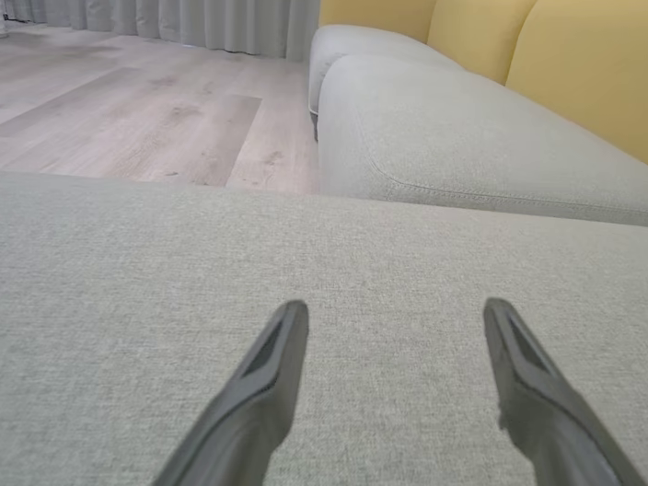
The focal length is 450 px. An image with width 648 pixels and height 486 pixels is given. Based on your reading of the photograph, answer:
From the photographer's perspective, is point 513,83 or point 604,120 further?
point 513,83

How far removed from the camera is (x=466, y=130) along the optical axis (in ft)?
2.279

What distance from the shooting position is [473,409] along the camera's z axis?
0.176 meters

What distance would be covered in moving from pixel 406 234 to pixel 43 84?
220.7 centimetres

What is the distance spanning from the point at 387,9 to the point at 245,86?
899mm

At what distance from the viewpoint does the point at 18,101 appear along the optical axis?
1811 mm

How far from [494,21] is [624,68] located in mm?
865

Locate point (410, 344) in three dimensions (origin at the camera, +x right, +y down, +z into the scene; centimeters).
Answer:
(4.2, 4.9, 20.8)

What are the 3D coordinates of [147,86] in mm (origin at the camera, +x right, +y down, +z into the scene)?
(-785, -708, 2233)

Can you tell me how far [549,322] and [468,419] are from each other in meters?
0.090

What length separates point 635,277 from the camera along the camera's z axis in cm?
28.4

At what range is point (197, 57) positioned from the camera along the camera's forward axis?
10.006 feet

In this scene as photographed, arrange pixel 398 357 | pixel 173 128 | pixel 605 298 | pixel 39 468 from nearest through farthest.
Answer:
pixel 39 468 < pixel 398 357 < pixel 605 298 < pixel 173 128

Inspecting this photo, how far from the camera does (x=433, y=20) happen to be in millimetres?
2515

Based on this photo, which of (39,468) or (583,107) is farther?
(583,107)

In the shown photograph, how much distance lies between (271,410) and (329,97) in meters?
1.205

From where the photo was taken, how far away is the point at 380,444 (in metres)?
0.161

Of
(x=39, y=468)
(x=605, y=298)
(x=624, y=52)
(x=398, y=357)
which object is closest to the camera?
(x=39, y=468)

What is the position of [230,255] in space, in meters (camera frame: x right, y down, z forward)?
(-0.053, 0.008, 0.273)

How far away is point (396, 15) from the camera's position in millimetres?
2570

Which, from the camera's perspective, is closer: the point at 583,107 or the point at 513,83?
the point at 583,107

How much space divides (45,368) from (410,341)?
0.496ft

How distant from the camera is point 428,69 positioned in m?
1.275
